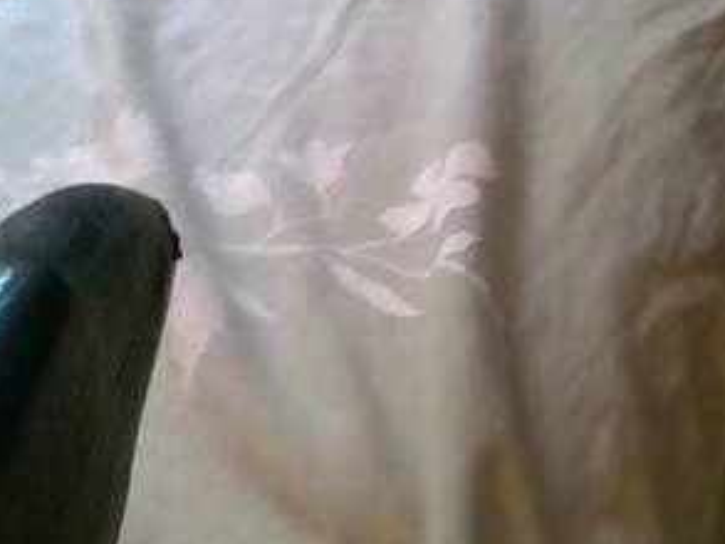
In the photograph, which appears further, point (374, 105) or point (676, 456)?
point (374, 105)

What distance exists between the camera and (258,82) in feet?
1.226

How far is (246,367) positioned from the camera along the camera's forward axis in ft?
0.940

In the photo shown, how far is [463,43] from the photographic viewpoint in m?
0.366

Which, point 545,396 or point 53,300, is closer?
point 53,300

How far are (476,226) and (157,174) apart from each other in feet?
0.375

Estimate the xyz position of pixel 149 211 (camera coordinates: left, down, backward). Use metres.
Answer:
(0.021, -0.006, -0.100)

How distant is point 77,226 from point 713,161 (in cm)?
28.2

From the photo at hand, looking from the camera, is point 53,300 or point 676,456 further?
point 676,456

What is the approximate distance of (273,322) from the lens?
0.968 ft

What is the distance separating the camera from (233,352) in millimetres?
290

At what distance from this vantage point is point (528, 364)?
0.272 m

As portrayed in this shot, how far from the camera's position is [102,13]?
1.357ft

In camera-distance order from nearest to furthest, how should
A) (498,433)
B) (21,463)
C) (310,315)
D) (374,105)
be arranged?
(21,463)
(498,433)
(310,315)
(374,105)

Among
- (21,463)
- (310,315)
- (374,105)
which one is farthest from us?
(374,105)

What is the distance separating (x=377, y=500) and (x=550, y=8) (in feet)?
0.697

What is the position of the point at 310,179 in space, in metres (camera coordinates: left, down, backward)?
(0.017, -0.031, -0.335)

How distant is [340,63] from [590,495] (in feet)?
0.626

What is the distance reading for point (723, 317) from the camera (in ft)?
1.003

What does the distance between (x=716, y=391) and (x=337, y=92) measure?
167mm

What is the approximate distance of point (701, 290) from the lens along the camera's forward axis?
30.4 centimetres

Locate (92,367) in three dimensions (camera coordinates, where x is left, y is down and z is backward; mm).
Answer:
(21, 7, -81)

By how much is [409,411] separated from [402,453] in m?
0.012
